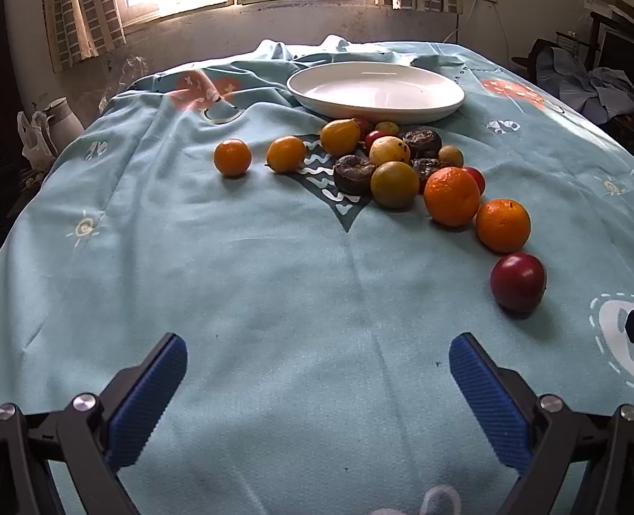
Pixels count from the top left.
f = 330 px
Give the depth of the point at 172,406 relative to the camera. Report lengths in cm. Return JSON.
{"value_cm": 15.0}

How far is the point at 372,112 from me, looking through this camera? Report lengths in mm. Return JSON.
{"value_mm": 330}

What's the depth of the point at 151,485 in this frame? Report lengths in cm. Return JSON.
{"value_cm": 11.5}

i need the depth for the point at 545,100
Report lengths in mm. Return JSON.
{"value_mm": 448}

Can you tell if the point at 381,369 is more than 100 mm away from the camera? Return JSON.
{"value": true}

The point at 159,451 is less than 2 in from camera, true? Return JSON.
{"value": false}

